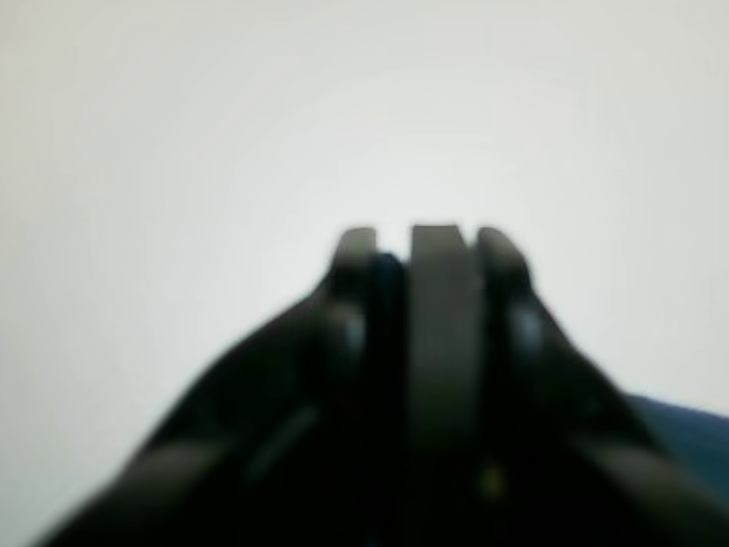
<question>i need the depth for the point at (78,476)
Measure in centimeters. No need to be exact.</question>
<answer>19 centimeters</answer>
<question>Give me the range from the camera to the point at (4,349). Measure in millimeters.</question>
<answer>204 millimeters</answer>
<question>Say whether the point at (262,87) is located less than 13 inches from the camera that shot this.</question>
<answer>yes</answer>
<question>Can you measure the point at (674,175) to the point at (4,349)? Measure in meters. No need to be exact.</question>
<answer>0.18 meters</answer>
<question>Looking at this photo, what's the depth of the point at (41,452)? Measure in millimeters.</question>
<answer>195 millimeters</answer>
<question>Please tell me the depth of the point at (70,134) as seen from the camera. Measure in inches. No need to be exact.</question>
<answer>9 inches</answer>
